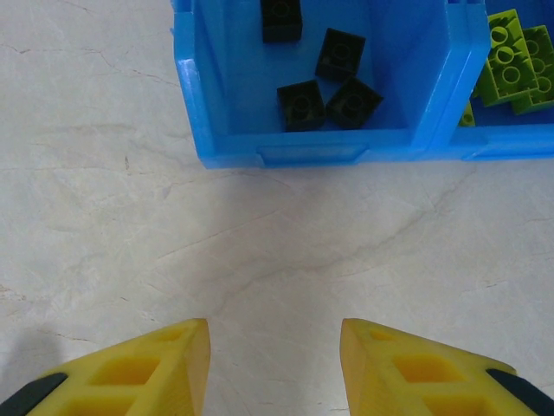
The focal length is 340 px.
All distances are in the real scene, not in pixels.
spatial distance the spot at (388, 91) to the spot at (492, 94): 8.0 cm
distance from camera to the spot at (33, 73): 28.6 cm
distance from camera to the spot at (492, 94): 25.5 cm
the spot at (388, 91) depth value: 25.4 cm
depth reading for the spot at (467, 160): 27.7 cm
